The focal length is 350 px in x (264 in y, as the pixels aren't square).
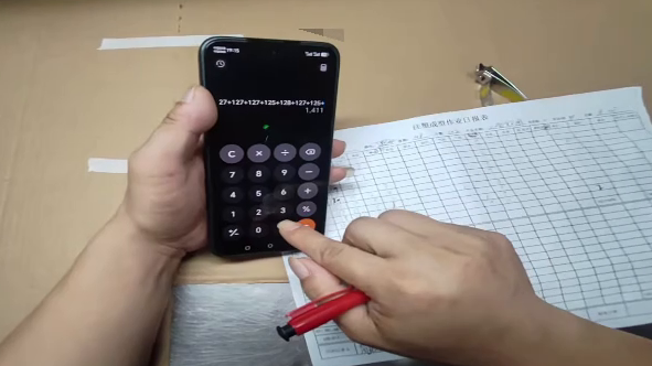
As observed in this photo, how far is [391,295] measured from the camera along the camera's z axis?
0.507 ft

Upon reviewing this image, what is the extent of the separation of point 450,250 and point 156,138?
146 millimetres

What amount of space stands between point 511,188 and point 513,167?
0.02 meters

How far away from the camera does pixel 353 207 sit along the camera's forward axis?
10.22 inches

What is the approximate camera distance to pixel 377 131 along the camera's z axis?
0.28 metres

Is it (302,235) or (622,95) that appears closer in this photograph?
(302,235)

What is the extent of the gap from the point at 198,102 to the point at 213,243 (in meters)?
0.11

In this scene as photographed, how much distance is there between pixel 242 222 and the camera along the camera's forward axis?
21.0 centimetres

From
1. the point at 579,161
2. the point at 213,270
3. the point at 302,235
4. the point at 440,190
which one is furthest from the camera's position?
the point at 579,161

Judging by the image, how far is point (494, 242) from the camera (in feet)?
0.59

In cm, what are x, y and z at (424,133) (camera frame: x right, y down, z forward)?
(6.8, -4.7, 28.5)

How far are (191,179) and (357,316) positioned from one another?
0.12 metres

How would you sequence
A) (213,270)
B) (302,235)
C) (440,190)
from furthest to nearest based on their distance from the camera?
1. (440,190)
2. (213,270)
3. (302,235)

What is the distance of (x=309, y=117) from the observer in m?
0.21

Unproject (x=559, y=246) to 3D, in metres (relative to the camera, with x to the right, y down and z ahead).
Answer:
(0.148, 0.057, 0.264)

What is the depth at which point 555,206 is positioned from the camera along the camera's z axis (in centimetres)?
27.5

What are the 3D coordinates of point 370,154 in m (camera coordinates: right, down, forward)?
(0.030, -0.028, 0.276)

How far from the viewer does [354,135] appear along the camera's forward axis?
281 mm

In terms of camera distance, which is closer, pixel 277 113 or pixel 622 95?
pixel 277 113

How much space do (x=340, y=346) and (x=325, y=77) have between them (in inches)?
8.65

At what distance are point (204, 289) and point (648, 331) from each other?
0.29 m

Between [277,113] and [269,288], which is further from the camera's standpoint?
[269,288]

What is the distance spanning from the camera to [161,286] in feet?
0.61
